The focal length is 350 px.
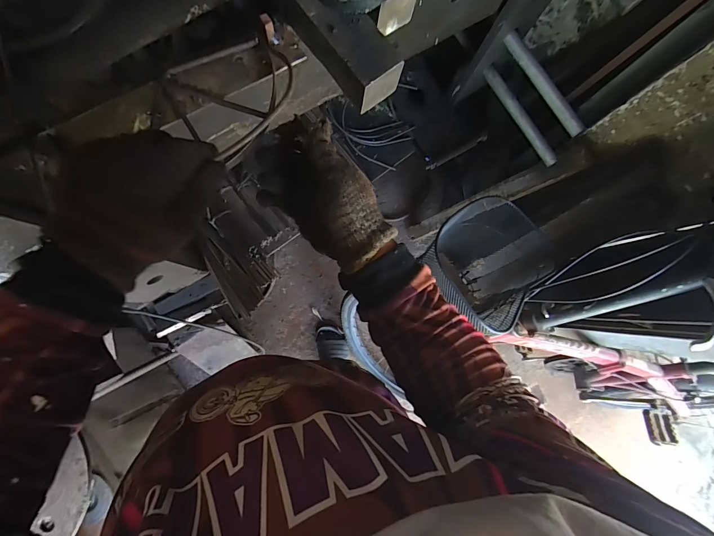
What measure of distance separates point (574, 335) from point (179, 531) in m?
0.976

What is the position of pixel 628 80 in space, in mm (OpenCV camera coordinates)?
(550, -380, 709)

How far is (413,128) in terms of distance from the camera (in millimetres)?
965

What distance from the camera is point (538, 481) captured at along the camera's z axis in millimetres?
208

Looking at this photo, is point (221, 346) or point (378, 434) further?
point (221, 346)

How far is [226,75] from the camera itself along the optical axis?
1.193 ft

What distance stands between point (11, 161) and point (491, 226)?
0.847m

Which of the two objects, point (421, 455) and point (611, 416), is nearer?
point (421, 455)

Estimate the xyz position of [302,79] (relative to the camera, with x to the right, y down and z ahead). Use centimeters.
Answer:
(-7.5, -25.8, 47.7)

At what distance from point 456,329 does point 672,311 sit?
0.455 metres

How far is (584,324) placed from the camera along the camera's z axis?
74.5 cm

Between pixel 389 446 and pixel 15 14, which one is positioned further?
pixel 15 14

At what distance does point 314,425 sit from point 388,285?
142mm

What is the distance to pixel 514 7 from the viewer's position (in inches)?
22.50

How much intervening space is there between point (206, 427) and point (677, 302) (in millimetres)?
677

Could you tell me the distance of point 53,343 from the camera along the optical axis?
23.8 centimetres

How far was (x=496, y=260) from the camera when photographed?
42.45 inches

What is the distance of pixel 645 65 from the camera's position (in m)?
0.673

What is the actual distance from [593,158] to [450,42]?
46.5cm

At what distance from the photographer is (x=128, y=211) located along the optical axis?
25.9cm

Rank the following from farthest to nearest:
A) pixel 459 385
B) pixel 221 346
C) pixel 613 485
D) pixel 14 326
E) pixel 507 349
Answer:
1. pixel 507 349
2. pixel 221 346
3. pixel 459 385
4. pixel 14 326
5. pixel 613 485

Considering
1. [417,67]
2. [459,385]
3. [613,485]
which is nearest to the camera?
[613,485]

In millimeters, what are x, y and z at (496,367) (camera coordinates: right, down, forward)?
(129, 93, 324)
